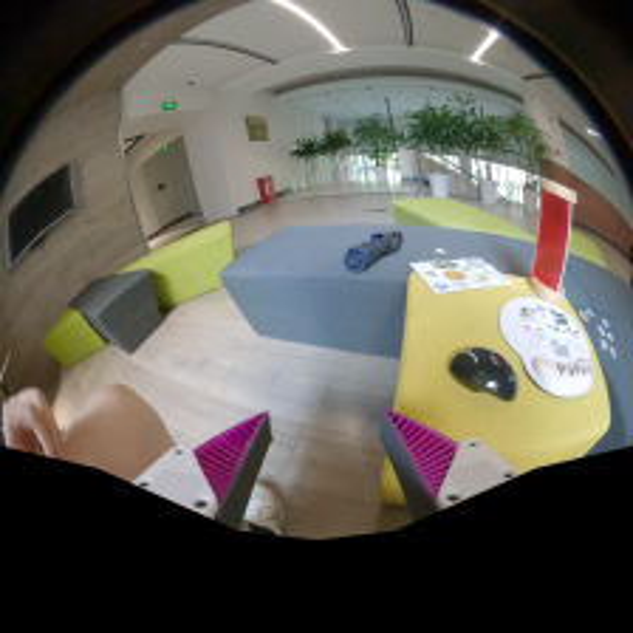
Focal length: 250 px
Question: When you look at this photo, can you tell me which of the two, the point at x=371, y=233 or the point at x=255, y=204, is positioned farther away from the camera that took it?
Answer: point at x=255, y=204

Question: Need depth of the grey bench at x=312, y=289 from the camera. I need it in inches. Leave out the unit.
Answer: 28.9

Question: Where in the image can you see a dark mouse?
Answer: x=484, y=371

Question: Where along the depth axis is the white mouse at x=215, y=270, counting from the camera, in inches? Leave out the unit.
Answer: not in this picture

Question: What's the z-distance of the white card at x=456, y=275 from the camera, in inches? Leave out the unit.
Answer: 18.3

